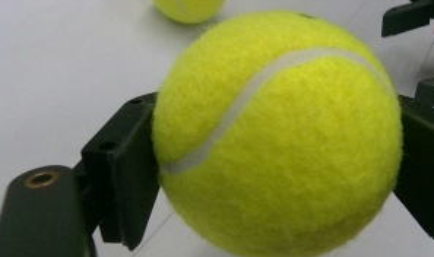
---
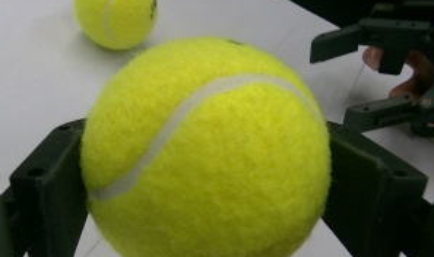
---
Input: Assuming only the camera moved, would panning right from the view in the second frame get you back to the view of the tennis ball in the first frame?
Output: no
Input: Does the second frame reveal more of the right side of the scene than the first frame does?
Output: yes
